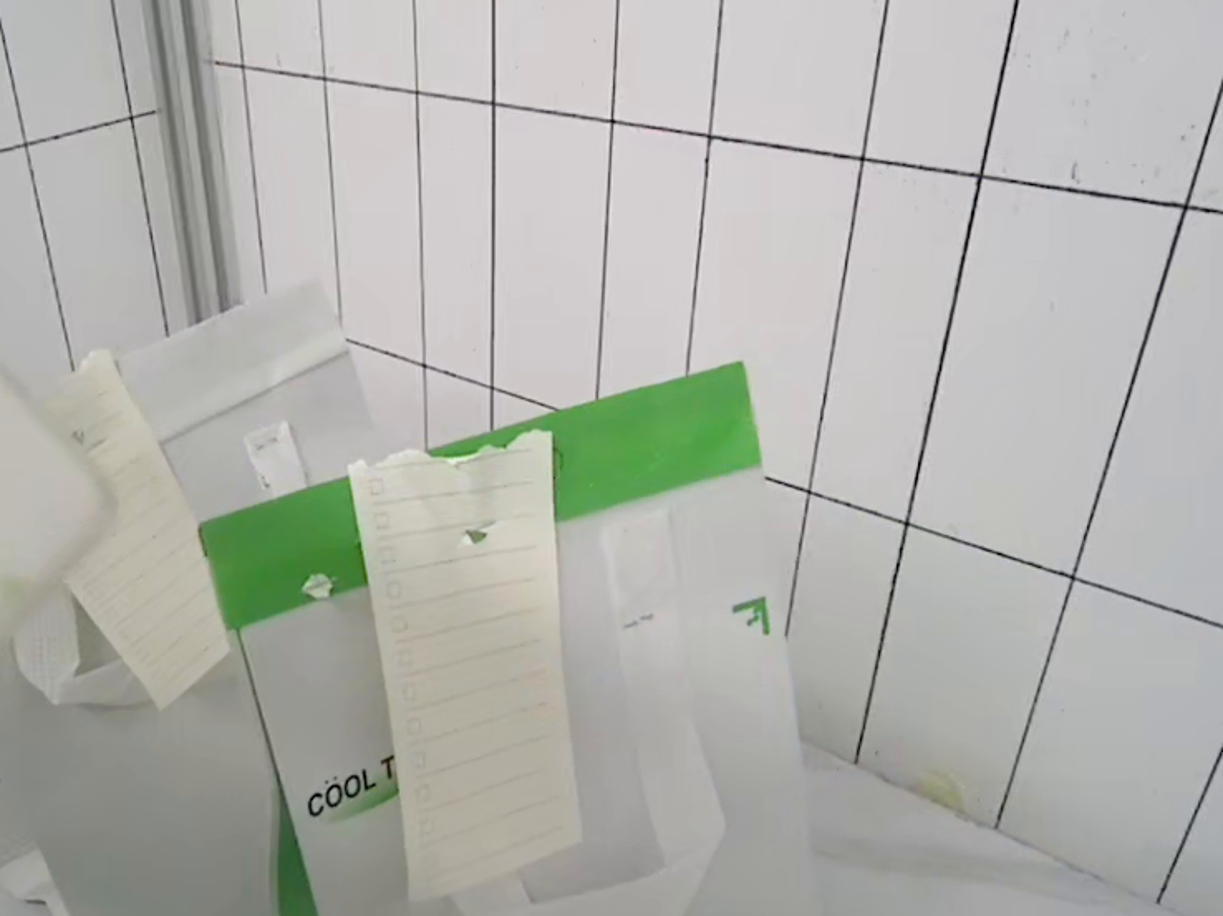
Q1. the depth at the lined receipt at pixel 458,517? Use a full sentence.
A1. The camera is separated from the lined receipt at pixel 458,517 by 35.6 cm.

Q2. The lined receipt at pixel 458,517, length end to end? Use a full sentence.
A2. The object referred to as the lined receipt at pixel 458,517 is roughly 12.6 cm long.

